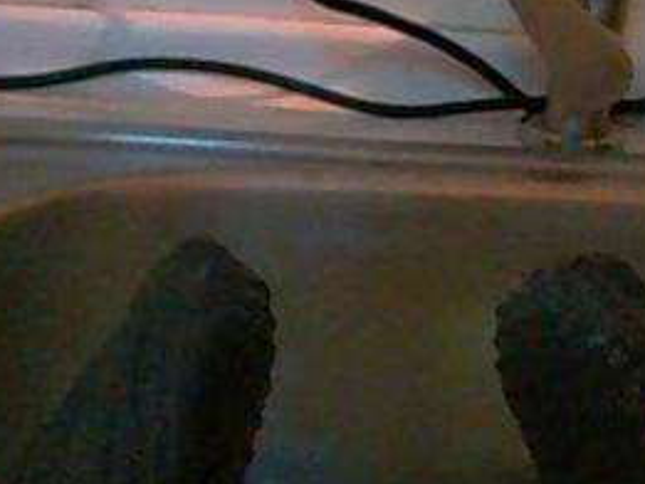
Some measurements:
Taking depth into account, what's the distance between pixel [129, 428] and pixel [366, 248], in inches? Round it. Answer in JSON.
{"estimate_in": 12}

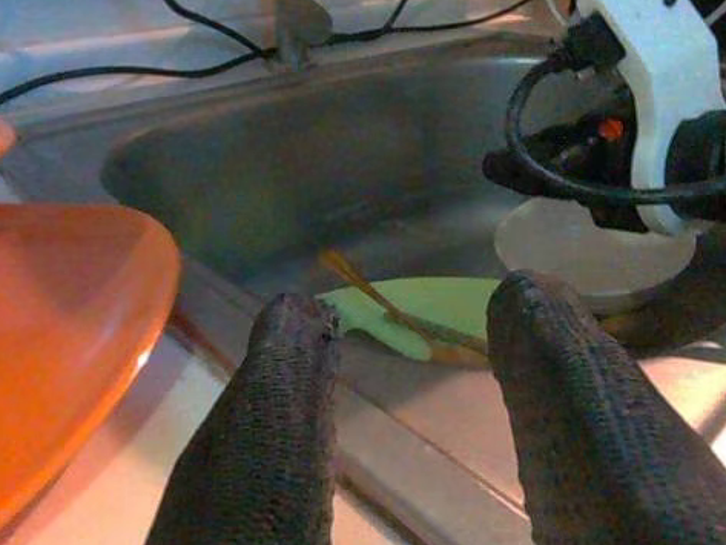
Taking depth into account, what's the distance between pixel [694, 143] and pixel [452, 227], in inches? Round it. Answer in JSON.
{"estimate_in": 15}

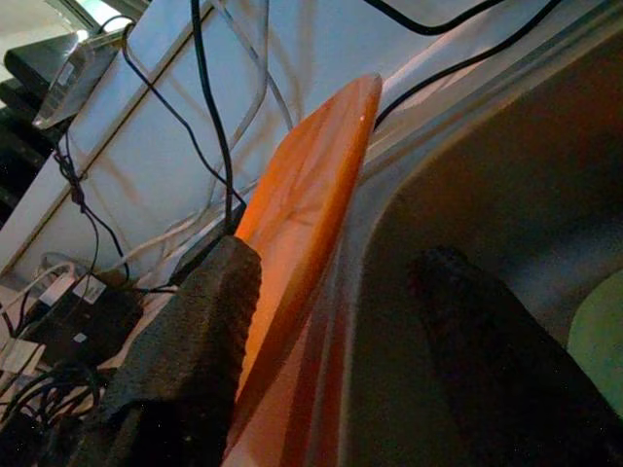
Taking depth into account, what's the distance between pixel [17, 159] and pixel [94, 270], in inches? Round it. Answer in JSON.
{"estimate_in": 8}

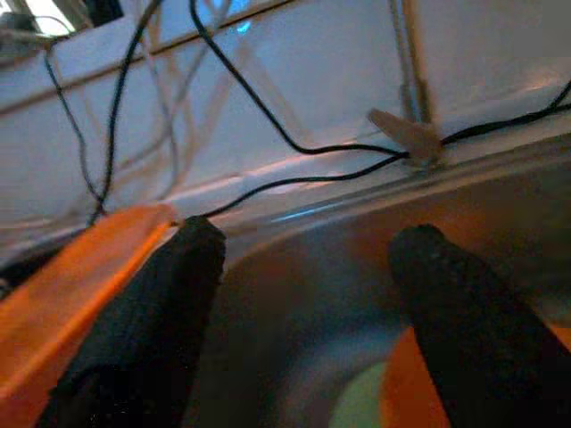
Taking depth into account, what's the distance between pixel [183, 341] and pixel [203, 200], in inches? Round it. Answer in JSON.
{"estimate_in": 16}

